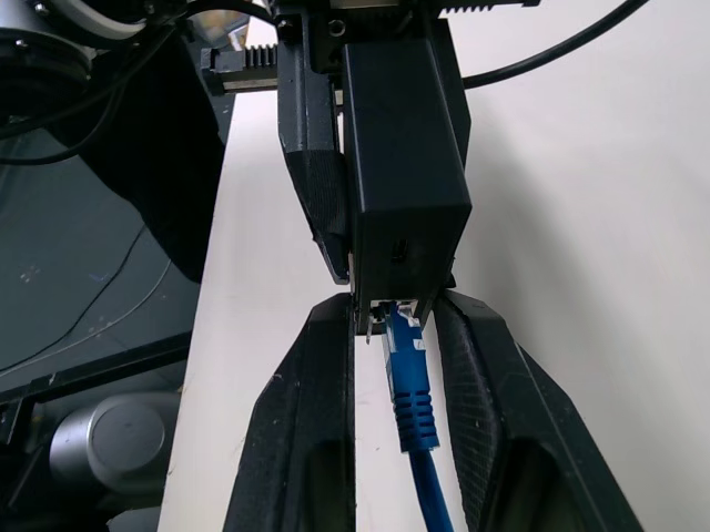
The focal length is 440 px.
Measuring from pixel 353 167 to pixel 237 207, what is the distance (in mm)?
253

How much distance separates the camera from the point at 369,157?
7.9cm

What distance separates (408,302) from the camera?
9.8cm

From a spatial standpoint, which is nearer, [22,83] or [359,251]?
[359,251]

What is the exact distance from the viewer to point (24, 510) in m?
0.323

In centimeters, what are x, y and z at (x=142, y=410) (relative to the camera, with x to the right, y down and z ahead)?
(-17.8, 12.3, 37.8)

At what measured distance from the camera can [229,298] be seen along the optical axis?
272 millimetres

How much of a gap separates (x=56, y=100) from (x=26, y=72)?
0.078 feet

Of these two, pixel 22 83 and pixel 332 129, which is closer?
pixel 332 129

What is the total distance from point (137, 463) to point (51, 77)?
28.9cm

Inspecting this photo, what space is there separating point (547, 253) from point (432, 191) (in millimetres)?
185

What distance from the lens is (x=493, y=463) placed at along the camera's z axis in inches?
2.44

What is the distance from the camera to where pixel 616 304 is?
0.695 ft

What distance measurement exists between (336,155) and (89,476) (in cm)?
37.4

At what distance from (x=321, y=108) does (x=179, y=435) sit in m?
0.195

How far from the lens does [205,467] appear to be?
21.5cm

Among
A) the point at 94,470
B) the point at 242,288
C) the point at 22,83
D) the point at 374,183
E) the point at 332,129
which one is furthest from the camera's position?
the point at 94,470

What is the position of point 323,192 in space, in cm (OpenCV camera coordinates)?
(-0.6, -1.6, 9.7)

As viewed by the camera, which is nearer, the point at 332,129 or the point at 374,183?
the point at 374,183

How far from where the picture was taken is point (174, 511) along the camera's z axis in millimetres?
208

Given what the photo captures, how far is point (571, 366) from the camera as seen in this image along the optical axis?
0.200m

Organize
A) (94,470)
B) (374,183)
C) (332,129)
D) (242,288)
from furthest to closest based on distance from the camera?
(94,470), (242,288), (332,129), (374,183)

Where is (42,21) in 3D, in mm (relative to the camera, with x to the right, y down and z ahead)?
(-140, -113, 200)
